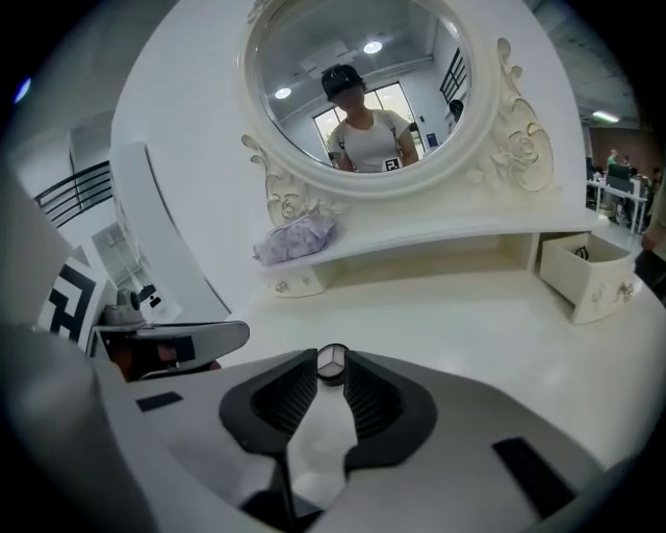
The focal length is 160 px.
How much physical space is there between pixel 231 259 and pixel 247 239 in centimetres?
17.4

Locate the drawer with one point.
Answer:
[591,273]

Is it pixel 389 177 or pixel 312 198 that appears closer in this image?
pixel 389 177

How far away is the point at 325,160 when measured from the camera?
0.302 meters

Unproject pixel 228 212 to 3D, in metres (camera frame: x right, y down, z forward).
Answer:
(-0.343, -0.198, 0.443)

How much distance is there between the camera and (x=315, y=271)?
1.018 ft

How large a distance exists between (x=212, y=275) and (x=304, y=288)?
734 millimetres

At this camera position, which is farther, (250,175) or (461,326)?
(250,175)

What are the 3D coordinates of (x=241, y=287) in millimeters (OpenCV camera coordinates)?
(-421, 69, 669)

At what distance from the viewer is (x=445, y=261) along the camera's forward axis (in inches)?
10.39

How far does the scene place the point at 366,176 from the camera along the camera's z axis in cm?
26.2

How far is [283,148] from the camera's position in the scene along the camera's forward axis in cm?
27.9

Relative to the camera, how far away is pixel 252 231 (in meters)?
0.450

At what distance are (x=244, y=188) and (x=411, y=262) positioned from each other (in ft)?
1.537

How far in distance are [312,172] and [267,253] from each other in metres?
0.192

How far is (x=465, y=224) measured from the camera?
172 mm

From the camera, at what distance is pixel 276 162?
0.305 m

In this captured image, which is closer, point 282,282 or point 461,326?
point 461,326

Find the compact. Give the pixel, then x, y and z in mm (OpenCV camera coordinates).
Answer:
[334, 363], at (2, 104, 165)
